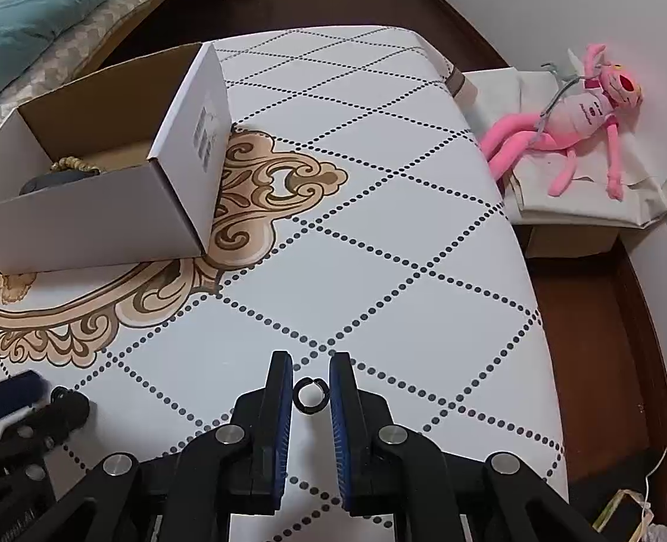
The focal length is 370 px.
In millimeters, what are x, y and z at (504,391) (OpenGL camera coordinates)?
(77, -53, -145)

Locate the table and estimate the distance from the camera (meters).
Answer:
[372,282], 0.176 meters

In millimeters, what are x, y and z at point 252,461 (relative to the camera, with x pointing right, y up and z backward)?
(-17, -41, -69)

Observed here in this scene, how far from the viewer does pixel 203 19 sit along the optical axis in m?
1.463

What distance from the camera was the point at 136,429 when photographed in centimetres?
14.0

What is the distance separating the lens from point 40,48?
1.300 feet

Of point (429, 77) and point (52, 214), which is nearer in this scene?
point (52, 214)

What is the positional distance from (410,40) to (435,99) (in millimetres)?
114

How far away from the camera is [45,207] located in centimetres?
13.7

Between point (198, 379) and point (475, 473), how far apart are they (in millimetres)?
127

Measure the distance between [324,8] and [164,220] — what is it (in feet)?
5.749

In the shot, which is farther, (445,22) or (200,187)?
(445,22)

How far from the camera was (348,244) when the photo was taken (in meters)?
0.187

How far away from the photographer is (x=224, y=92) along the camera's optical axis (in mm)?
216

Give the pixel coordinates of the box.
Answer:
(86, 229)

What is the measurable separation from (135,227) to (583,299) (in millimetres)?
771

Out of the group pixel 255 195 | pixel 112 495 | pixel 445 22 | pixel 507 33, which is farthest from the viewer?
pixel 445 22

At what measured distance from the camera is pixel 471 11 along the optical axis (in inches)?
43.12

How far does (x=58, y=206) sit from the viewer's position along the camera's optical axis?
139mm
